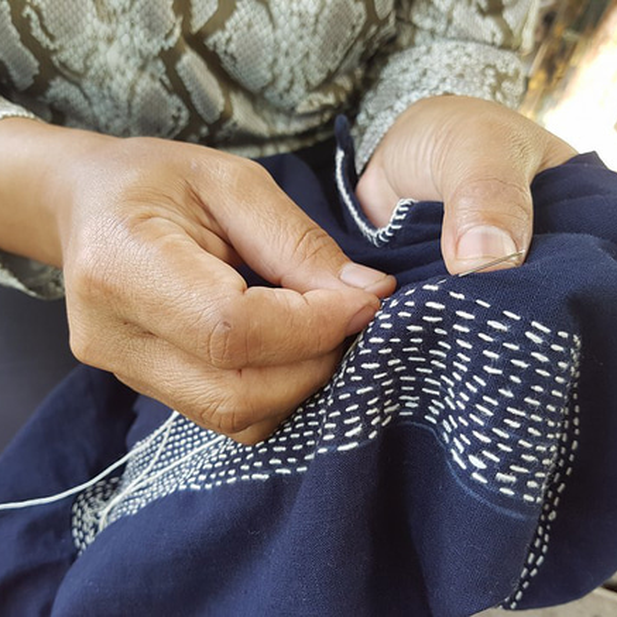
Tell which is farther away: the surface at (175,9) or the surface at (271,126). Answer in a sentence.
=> The surface at (271,126) is the more distant one.
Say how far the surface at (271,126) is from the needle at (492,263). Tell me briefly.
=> Straight line: 185 mm.
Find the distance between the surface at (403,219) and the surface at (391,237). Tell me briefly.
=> Straight line: 8 mm.
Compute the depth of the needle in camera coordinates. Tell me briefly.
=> Roughly 194 mm.
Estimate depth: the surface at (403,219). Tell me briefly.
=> Close to 236 mm.
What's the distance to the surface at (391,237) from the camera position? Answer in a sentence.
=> That's 241 mm.
